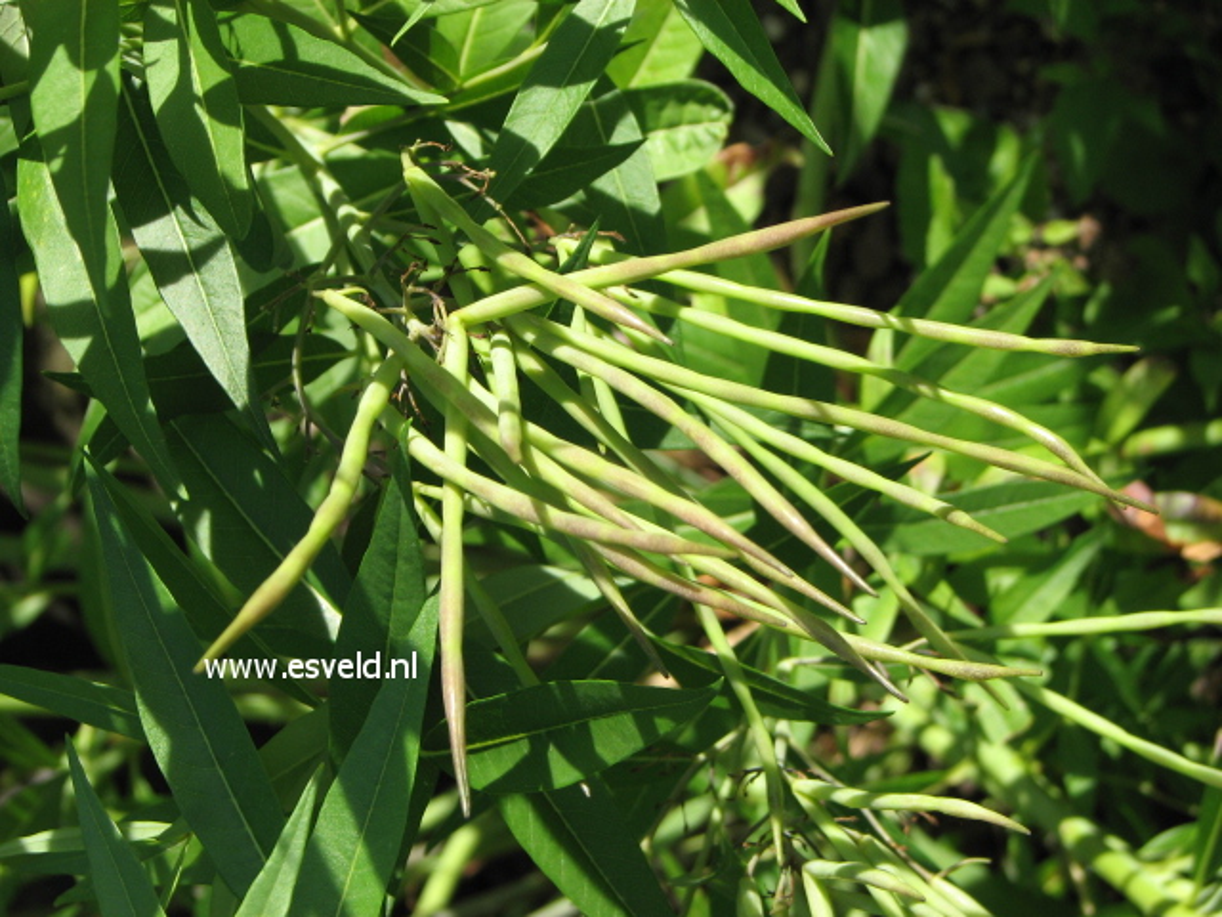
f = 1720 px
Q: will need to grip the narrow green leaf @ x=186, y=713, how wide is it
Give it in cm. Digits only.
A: 1.6
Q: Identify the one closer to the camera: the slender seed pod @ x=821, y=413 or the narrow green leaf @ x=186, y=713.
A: slender seed pod
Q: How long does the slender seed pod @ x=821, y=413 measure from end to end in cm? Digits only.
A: 10.1
